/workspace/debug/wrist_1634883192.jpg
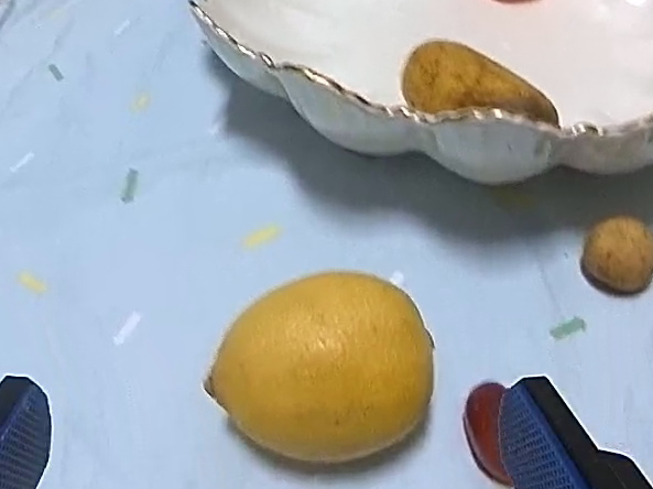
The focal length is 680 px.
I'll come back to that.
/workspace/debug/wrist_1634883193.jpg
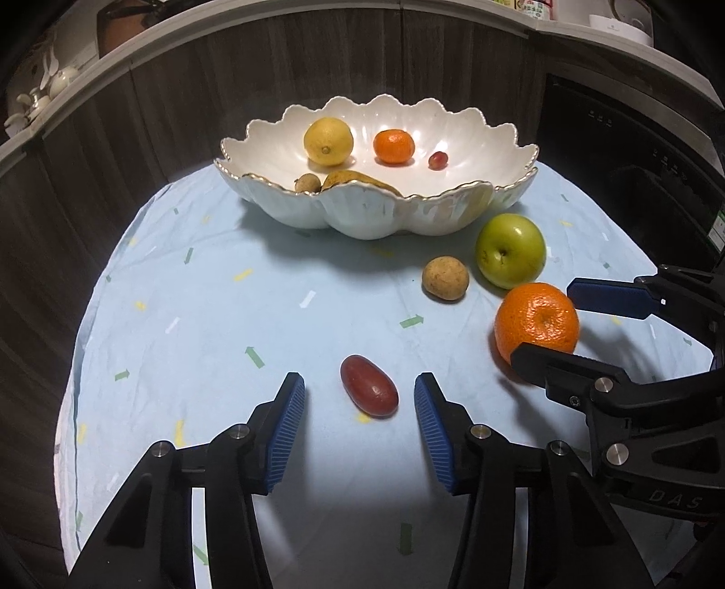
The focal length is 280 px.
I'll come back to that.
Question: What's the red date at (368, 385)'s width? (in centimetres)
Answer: 1.9 centimetres

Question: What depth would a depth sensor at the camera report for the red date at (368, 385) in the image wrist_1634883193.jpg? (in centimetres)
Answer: 11.6 centimetres

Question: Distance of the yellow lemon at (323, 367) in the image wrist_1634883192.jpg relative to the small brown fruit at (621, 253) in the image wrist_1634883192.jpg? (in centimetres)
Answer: 11.6 centimetres

